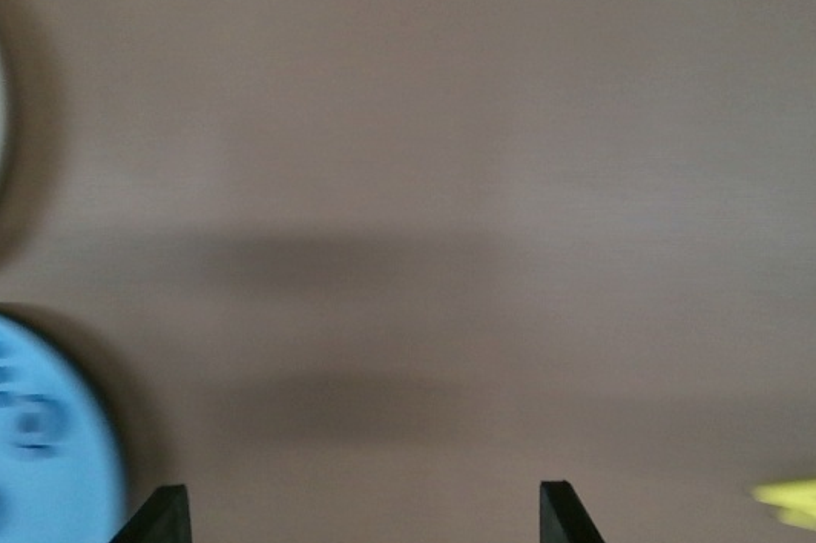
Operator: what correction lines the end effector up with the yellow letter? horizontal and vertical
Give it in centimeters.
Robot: 20.2 centimeters right, then 6.2 centimeters down
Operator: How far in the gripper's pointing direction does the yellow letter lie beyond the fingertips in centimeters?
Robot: 10.4 centimeters
